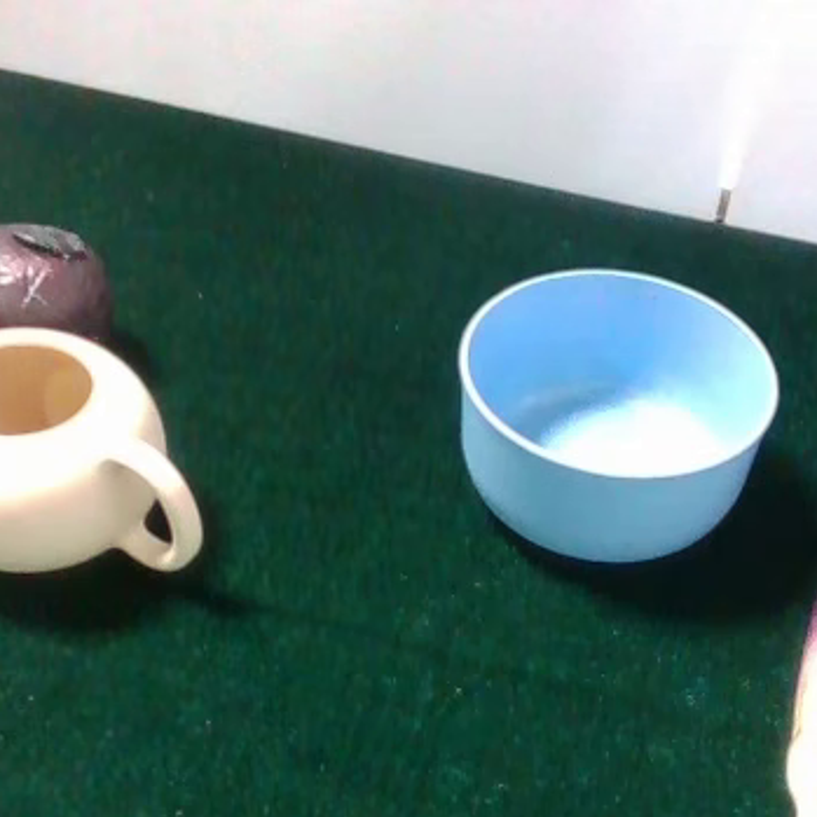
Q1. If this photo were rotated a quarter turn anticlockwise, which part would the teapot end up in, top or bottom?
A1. Bottom

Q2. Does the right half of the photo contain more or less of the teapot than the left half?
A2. Less

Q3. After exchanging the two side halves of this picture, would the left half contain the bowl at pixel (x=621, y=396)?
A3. Yes

